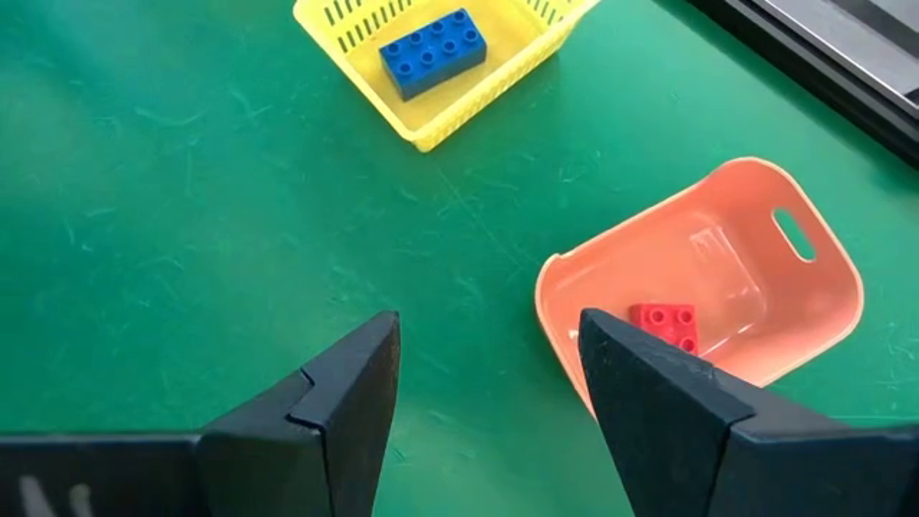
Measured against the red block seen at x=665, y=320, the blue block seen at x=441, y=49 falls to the left in the image.
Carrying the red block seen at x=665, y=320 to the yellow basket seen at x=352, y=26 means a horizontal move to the left in the frame.
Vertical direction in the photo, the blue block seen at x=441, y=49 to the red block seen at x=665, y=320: down.
